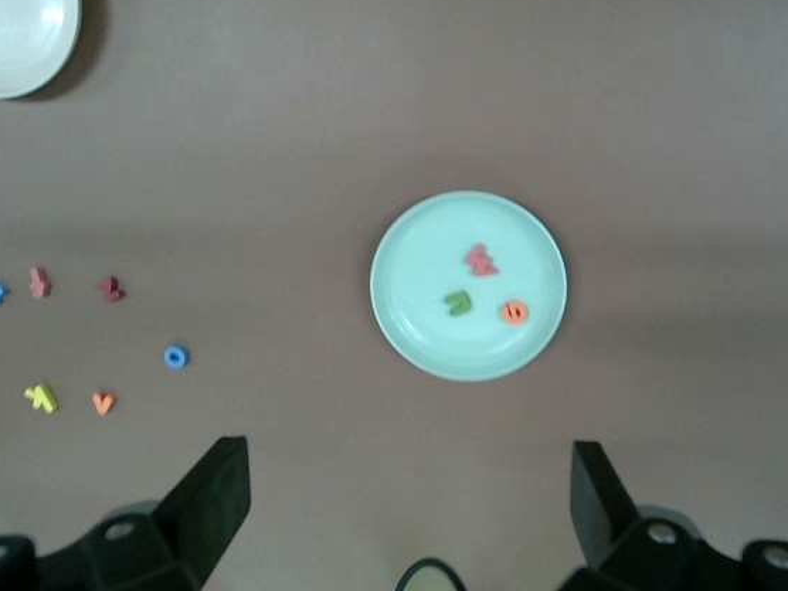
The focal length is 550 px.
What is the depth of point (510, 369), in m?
0.574
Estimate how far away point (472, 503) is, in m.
0.641
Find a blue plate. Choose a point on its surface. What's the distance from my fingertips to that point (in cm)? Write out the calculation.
Where the fingertips would meet: at (415, 452), depth ≈ 16.4 cm
Blue plate: at (468, 282), depth ≈ 57.5 cm
Forward = object depth - fingertip depth = 57.5 - 16.4 = 41.1 cm
Right of the fingertips ≈ 2.8 cm
Down from the fingertips ≈ -2.9 cm
Straight-line distance = √(forward² + right² + down²) = √(41.1² + 2.8² + (-2.9)²) = 41.3 cm
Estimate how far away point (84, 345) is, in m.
0.628
